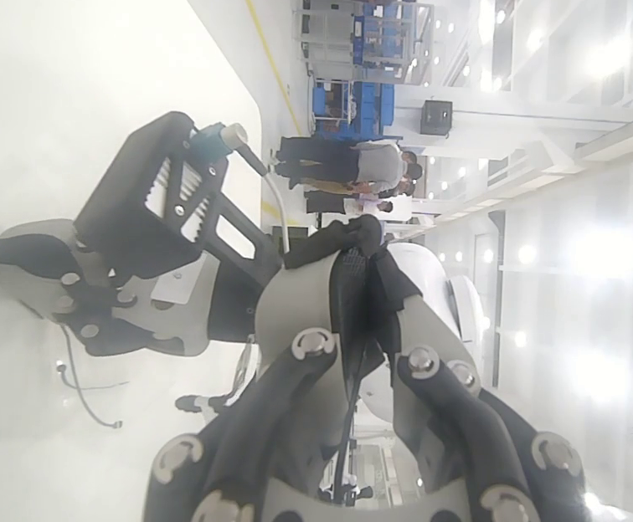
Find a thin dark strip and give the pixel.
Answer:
(352, 404)

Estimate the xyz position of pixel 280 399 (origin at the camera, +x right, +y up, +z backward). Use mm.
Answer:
(-6, -29, -81)

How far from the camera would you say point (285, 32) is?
3.932 m

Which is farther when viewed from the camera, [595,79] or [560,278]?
[560,278]

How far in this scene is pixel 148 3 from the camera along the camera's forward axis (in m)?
0.409

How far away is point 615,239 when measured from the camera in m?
4.038

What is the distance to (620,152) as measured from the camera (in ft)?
12.797

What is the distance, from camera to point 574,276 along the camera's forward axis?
4.550 m

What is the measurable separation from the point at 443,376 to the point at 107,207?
130 mm

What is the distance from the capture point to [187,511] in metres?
0.070

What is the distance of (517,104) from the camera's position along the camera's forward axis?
429.0 cm

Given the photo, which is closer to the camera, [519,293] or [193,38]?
[193,38]

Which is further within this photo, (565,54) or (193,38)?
(565,54)

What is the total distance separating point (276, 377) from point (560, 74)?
19.299 feet

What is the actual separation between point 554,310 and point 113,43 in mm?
5781

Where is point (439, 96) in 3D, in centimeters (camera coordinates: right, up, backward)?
(158.0, 205.9, -449.6)

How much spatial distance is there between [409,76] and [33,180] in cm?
552.8

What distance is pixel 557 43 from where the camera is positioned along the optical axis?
172.83 inches
